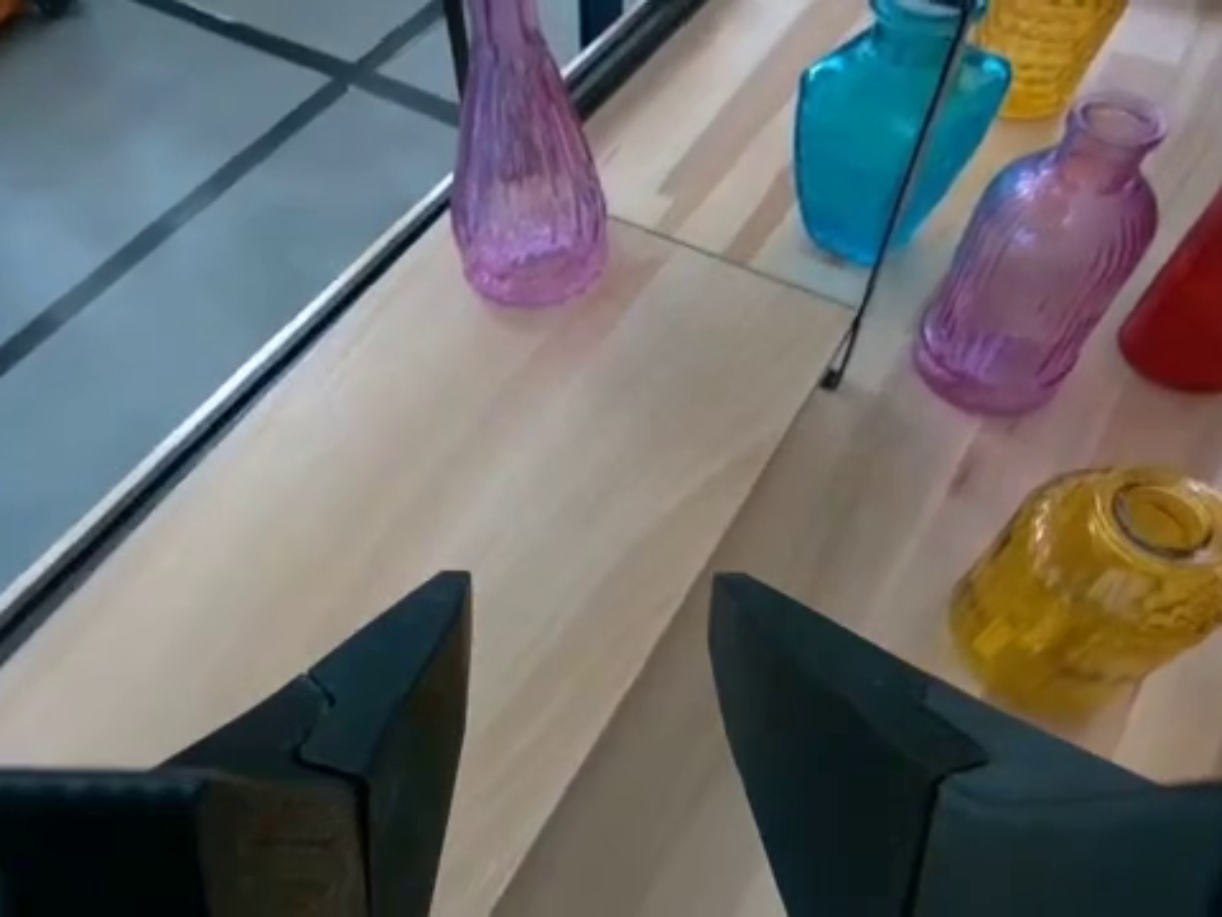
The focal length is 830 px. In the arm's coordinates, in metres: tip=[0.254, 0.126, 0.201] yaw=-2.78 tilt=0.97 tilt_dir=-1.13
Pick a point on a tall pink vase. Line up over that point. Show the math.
Tall pink vase: pixel (530, 202)
Going straight down, the gripper lands at: (630, 877)
Gap right in the image ≈ -0.023 m
Gap up in the image ≈ 0.229 m
Image right, in the arm's axes = (cos(yaw), sin(yaw)) = (cos(-2.78), sin(-2.78)) = (-0.935, -0.354)
Image up, in the arm's axes = (-sin(yaw), cos(yaw)) = (0.354, -0.935)
Move = gap right · image right + gap up · image up = -0.023 · (-0.935, -0.354) + 0.229 · (0.354, -0.935) = (0.103, -0.206) m
Target = tip + move = (0.254, 0.126) + (0.103, -0.206) = (0.357, -0.080) m
Distance to move = √(0.103² + (-0.206)²) = 0.230 m
Lined up before moving (within 0.02 m)? 0.230 ≥ 0.02, so no
